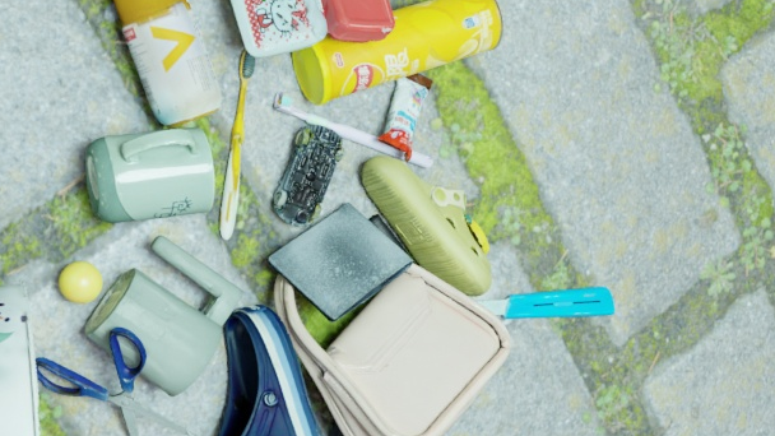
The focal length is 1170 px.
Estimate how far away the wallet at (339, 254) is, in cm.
117.2
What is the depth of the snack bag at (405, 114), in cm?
122.0
